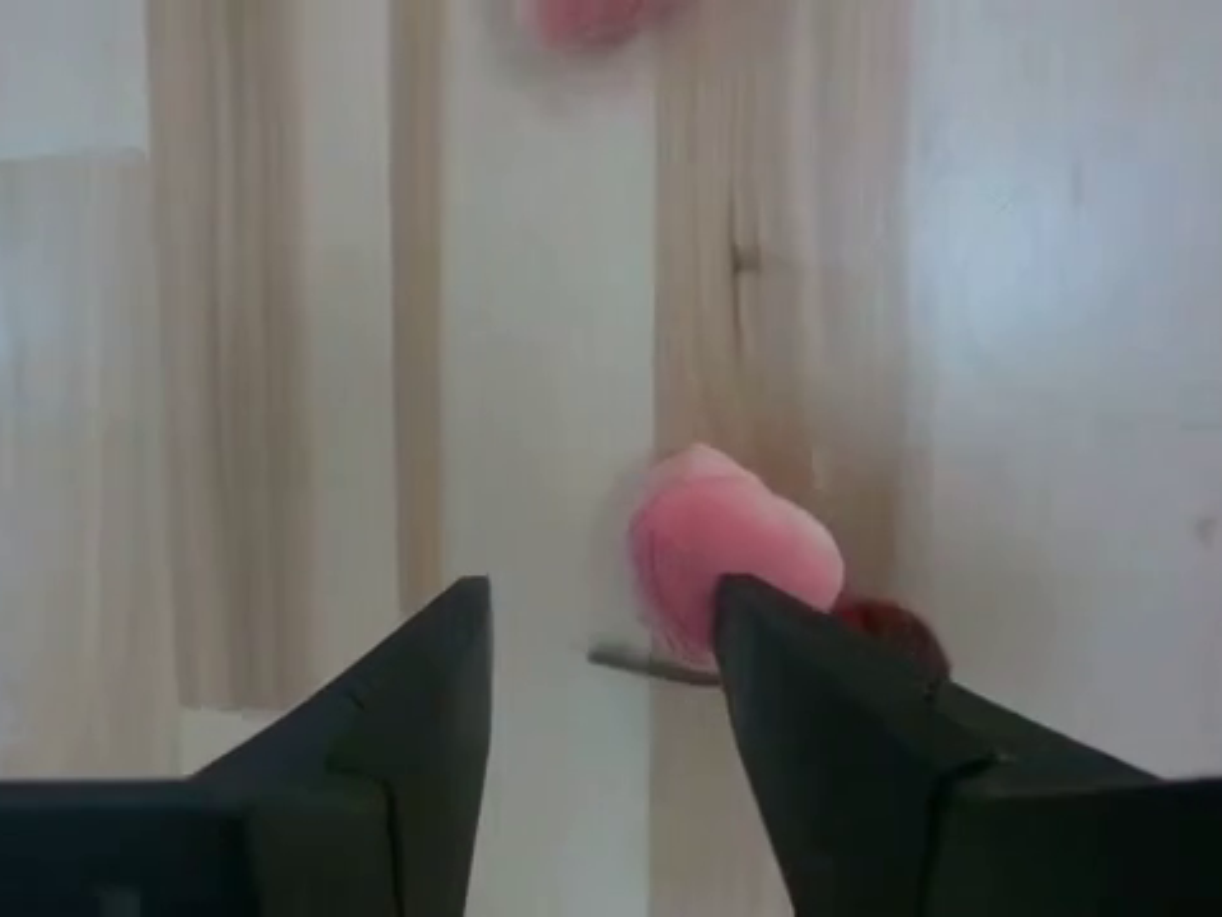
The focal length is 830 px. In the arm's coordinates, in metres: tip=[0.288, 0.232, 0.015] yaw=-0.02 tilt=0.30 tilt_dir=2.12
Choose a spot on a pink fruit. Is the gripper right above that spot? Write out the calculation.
Pink fruit: at (726, 554)
Going straight down, the gripper lands at: (620, 565)
Offset right in the image: about 0.016 m
Offset up in the image: about 0.005 m
Image right, in the arm's axes = (cos(yaw), sin(yaw)) = (cos(-0.02), sin(-0.02)) = (1.000, -0.020)
Image up, in the arm's axes = (-sin(yaw), cos(yaw)) = (0.020, 1.000)
Move = offset right * image right + offset up * image up = 0.016 * (1.000, -0.020) + 0.005 * (0.020, 1.000) = (0.016, 0.005) m
Goal = tip + move = (0.288, 0.232) + (0.016, 0.005) = (0.304, 0.237) m
Distance to move = sqrt(0.016^2 + 0.005^2) = 0.017 m
Lined up (within 0.02 m)? 0.017 < 0.02, so yes
